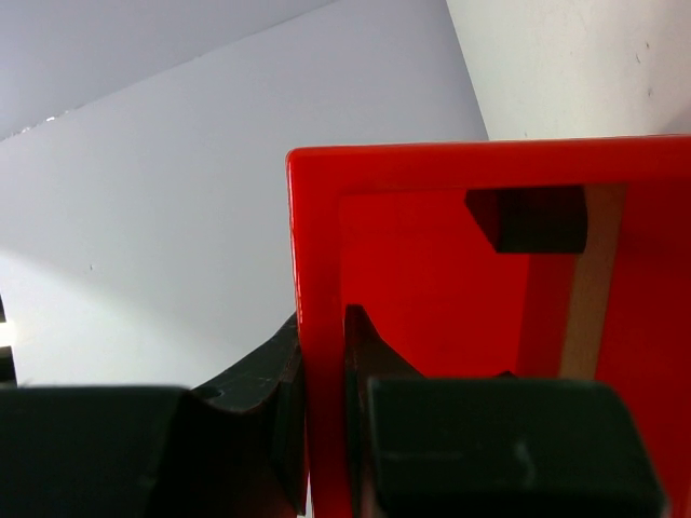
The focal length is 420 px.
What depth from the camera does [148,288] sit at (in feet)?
2.05

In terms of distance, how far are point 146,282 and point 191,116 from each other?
25.3 cm

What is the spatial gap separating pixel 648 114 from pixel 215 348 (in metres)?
0.59

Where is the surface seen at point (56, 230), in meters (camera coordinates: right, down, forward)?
(-0.441, -0.048, 0.621)

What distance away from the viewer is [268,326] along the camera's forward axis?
2.049ft

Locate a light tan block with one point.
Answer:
[593,283]

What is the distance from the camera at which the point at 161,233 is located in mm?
617

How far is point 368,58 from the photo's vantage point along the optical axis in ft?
1.93

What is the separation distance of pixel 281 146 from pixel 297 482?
0.56 meters

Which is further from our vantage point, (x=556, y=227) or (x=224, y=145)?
(x=224, y=145)

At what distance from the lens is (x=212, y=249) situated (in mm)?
618

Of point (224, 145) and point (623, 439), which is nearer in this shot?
point (623, 439)

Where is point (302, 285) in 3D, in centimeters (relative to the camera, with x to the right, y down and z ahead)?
(-1.1, 0.5, 9.3)

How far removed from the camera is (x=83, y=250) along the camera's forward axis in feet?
2.04

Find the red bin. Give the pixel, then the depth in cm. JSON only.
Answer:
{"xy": [432, 271], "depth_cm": 18.9}

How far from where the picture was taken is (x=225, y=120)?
603 millimetres

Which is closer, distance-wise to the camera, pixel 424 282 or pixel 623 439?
pixel 623 439

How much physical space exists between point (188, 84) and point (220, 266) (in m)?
0.27

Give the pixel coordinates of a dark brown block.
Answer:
[529,219]

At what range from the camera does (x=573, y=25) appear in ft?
0.81
